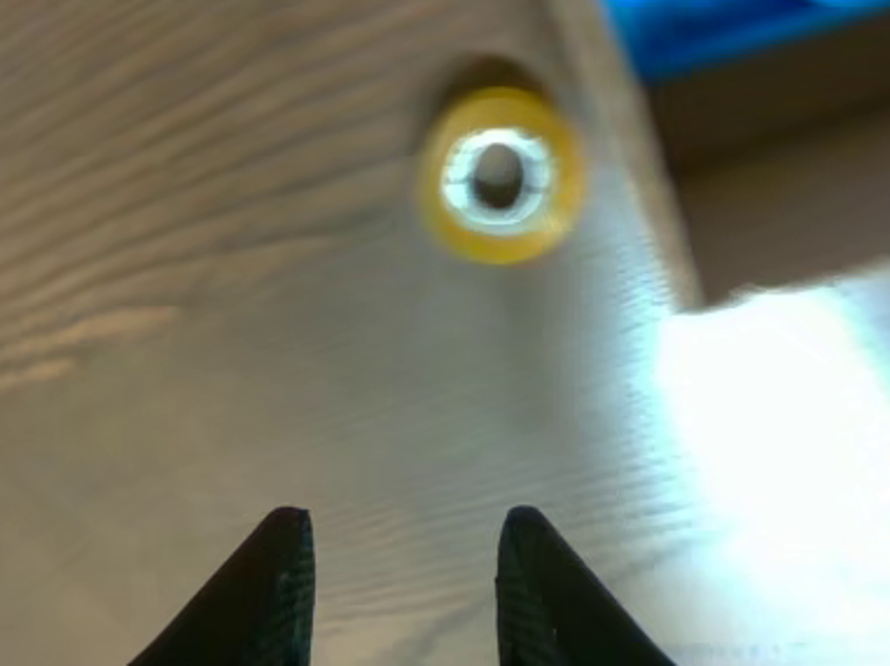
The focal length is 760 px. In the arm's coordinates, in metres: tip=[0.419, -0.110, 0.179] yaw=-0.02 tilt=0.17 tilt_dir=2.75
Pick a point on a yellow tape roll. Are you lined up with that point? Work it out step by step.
Yellow tape roll: at (498, 218)
Where the gripper would land: (478, 178)
Offset right in the image ≈ 0.007 m
Offset up in the image ≈ -0.012 m
Image right, in the arm's axes = (cos(yaw), sin(yaw)) = (cos(-0.02), sin(-0.02)) = (1.000, -0.020)
Image up, in the arm's axes = (-sin(yaw), cos(yaw)) = (0.020, 1.000)
Move = offset right · image right + offset up · image up = 0.007 · (1.000, -0.020) + (-0.012) · (0.020, 1.000) = (0.007, -0.012) m
Goal = tip + move = (0.419, -0.110) + (0.007, -0.012) = (0.426, -0.122) m
Length of the move = √(0.007² + (-0.012)²) = 0.014 m
Lined up (within 0.02 m)? 0.014 < 0.02, so yes
